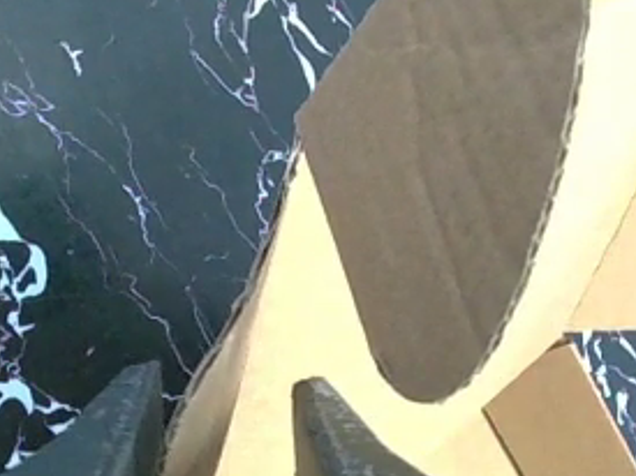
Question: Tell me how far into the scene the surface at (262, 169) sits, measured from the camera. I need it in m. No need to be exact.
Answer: 0.41 m or so.

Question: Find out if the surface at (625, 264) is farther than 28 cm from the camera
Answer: yes

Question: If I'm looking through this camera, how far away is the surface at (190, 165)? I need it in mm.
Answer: That's 389 mm.

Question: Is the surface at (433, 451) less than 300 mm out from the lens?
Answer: no

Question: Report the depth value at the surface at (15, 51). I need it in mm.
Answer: Depth: 350 mm.

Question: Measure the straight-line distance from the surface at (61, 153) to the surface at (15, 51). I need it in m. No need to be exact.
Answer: approx 0.04 m

